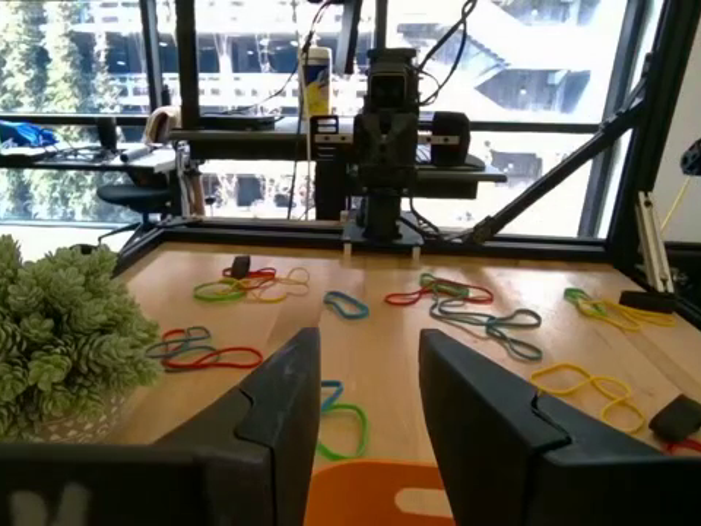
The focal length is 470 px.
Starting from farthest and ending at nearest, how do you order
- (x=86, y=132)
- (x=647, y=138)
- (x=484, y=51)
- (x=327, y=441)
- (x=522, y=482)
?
(x=484, y=51) → (x=86, y=132) → (x=647, y=138) → (x=327, y=441) → (x=522, y=482)

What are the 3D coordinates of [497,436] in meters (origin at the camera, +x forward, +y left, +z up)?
(0.070, -0.021, -0.025)

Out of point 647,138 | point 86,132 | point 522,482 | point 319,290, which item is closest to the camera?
point 522,482

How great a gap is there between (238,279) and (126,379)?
35.0cm

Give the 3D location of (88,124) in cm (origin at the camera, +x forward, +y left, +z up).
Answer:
(245.9, 142.6, 75.1)

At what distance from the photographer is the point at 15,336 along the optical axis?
0.25 metres

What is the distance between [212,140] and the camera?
107.8 cm

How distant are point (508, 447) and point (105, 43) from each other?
326.9cm

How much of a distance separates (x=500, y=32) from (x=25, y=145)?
2501 millimetres

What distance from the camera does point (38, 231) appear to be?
3240 mm

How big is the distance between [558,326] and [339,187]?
1.998ft

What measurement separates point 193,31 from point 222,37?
1744mm

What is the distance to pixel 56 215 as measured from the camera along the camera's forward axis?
3.27m

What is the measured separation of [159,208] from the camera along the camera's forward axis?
2.77 m

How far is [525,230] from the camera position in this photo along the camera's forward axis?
36.30 inches

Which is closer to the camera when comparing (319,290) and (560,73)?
(319,290)

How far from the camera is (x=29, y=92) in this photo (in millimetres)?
2743

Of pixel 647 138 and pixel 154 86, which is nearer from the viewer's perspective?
pixel 647 138

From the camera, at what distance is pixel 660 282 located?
66.2cm

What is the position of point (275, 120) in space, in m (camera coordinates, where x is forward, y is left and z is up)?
(1.174, 0.190, 0.356)

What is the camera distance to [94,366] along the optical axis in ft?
0.88

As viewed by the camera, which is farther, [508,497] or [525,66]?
[525,66]

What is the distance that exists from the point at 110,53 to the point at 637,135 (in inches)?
114.38
